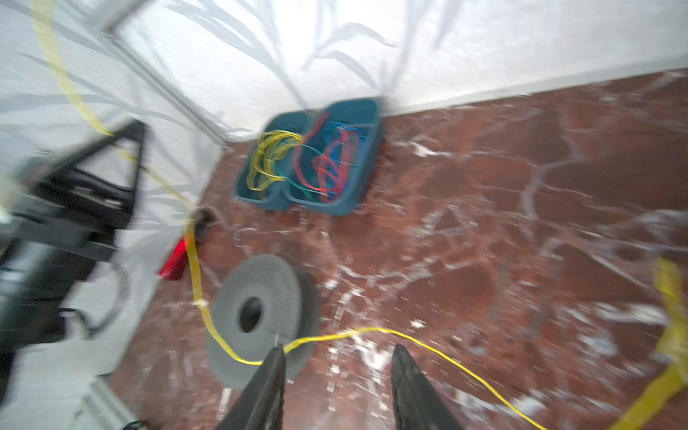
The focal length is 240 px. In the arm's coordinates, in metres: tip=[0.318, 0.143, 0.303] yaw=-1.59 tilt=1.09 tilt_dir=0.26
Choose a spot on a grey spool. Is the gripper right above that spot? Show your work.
Grey spool: pixel (263, 308)
Spot straight below the gripper: (435, 368)
Gap right in the picture: about -0.243 m
Gap up in the picture: about 0.083 m
Picture right, in the arm's axes = (cos(yaw), sin(yaw)) = (cos(-1.59), sin(-1.59)) = (-0.019, -1.000)
Picture up, in the arm's axes = (-sin(yaw), cos(yaw)) = (1.000, -0.019)
Move = gap right * picture right + gap up * picture up = -0.243 * (-0.019, -1.000) + 0.083 * (1.000, -0.019) = (0.088, 0.241) m
Goal = tip + move = (0.318, 0.143) + (0.088, 0.241) = (0.406, 0.384) m
Distance to move = sqrt(0.088^2 + 0.241^2) = 0.257 m
Lined up (within 0.02 m)? 0.257 >= 0.02, so no
